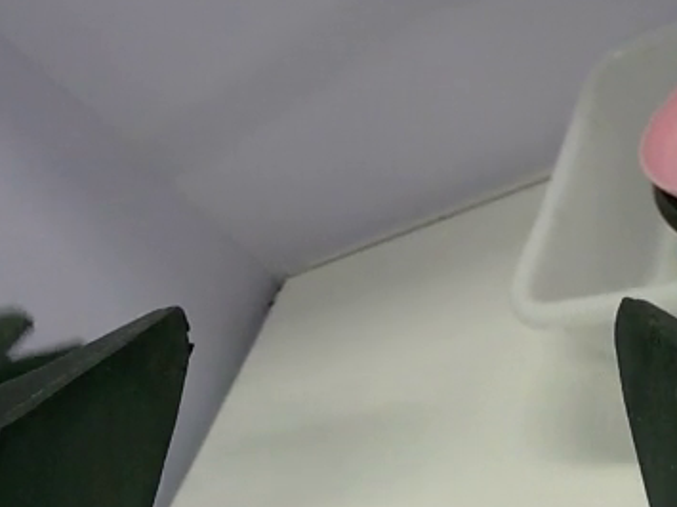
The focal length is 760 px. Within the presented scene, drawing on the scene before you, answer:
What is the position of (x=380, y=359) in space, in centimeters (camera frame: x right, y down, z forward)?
(4.7, 11.3, 81.6)

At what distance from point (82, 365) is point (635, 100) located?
0.617 m

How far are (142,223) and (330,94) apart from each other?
1.189ft

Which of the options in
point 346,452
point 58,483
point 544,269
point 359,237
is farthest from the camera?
point 359,237

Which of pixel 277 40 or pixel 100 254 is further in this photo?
pixel 100 254

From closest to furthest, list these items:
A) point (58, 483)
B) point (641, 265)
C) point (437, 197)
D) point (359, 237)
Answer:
point (58, 483)
point (641, 265)
point (437, 197)
point (359, 237)

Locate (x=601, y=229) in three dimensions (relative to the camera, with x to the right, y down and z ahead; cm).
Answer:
(21.1, -1.9, 58.6)

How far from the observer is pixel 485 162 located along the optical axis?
0.857 m

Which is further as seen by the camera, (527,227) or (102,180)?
(102,180)

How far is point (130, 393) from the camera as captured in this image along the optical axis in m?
0.127

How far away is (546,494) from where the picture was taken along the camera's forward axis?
542 millimetres

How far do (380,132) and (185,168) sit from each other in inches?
12.00

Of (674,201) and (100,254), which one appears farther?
(100,254)

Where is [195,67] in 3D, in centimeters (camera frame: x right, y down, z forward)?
(-16.6, -22.0, 90.4)

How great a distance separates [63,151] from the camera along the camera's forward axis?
1.024m

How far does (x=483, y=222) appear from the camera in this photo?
2.816 ft

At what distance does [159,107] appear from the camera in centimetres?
97.6

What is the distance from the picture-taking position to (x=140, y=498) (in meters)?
0.131

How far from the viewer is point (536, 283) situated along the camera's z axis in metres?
0.525

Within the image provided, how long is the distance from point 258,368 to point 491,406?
1.423ft

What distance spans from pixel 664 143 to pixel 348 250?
0.606m

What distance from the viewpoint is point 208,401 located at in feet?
3.501

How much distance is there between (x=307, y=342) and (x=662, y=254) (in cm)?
48.1
